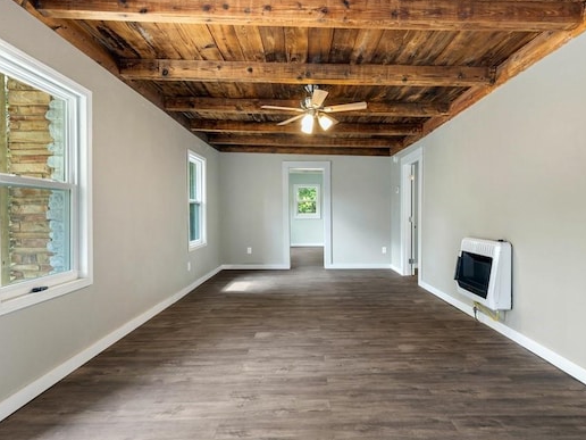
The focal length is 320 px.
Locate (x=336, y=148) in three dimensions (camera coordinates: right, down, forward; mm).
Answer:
(840, -1362, 6039)

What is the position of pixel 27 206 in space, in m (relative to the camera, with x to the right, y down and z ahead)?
(-1.63, -0.09, 2.06)

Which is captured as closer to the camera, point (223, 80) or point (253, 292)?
point (223, 80)

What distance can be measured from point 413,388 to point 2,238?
2.57 m

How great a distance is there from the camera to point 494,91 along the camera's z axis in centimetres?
292

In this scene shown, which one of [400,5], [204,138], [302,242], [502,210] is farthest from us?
[302,242]

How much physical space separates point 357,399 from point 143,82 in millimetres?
3394

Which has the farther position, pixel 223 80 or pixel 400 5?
pixel 223 80

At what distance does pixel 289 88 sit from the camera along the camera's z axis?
3495 millimetres

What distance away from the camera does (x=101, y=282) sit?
2.65 metres

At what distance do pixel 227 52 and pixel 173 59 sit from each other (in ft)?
1.80

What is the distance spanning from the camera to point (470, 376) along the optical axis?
214cm

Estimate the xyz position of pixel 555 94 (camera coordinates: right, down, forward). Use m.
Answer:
(1.90, -0.90, 2.22)

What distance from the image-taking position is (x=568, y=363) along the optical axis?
2128 mm

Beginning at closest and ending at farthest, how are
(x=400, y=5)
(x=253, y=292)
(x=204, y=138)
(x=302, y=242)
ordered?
(x=400, y=5), (x=253, y=292), (x=204, y=138), (x=302, y=242)

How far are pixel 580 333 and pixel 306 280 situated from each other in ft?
11.9

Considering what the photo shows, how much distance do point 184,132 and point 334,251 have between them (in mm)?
3427

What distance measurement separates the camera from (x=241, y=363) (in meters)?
2.41

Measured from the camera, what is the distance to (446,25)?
2012 millimetres

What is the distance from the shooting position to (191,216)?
4.96 meters

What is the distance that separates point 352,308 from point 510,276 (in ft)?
5.39

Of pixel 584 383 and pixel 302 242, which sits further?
pixel 302 242

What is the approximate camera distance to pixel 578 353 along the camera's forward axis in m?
2.06
